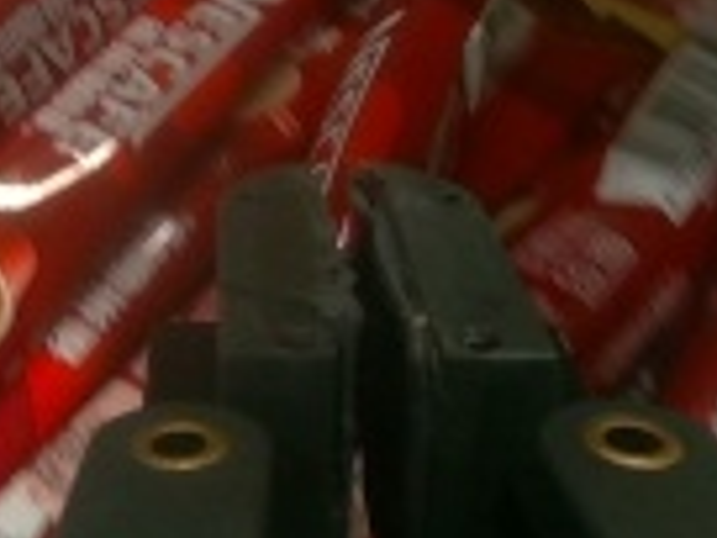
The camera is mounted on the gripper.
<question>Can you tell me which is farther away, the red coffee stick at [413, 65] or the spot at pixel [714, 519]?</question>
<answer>red coffee stick at [413, 65]</answer>
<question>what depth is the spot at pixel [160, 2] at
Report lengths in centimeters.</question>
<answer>15.6</answer>
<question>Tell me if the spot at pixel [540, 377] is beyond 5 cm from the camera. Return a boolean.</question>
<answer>True</answer>
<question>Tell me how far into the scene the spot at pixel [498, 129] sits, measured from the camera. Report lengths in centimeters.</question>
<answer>14.7</answer>
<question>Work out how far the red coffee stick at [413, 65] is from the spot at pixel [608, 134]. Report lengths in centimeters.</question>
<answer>3.1</answer>
